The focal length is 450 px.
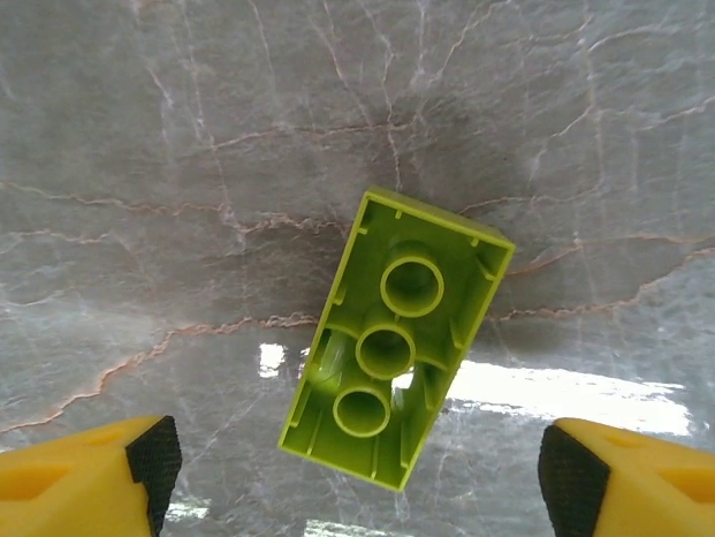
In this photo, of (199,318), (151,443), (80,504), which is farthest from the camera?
(199,318)

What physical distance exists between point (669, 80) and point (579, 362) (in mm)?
69

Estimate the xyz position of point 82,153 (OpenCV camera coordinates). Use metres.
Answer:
(-0.072, -0.030, 0.117)

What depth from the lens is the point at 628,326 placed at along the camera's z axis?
0.114m

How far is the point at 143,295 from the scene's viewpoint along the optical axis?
126 mm

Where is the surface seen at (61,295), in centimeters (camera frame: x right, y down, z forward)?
(-8.5, 0.8, 12.8)

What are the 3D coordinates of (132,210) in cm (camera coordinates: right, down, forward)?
(-6.0, -1.5, 11.9)

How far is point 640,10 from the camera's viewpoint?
0.096 meters

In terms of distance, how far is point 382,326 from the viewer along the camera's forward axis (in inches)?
3.83

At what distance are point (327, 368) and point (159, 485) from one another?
1.89 inches

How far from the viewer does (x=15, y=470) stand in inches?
2.68

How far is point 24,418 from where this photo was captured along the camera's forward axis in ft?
0.464

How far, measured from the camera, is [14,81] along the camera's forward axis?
0.373 ft

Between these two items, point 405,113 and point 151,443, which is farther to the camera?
point 405,113

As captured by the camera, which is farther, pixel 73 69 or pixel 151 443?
pixel 73 69

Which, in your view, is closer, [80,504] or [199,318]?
[80,504]

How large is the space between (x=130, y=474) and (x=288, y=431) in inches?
1.59

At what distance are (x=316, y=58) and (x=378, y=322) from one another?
62 millimetres

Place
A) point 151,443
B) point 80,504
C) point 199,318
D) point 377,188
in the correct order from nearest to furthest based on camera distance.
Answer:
1. point 80,504
2. point 151,443
3. point 377,188
4. point 199,318

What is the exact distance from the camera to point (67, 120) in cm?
11.5

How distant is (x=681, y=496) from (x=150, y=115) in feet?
0.423

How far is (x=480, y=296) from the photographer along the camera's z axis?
0.309ft

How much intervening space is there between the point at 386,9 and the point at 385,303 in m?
0.066
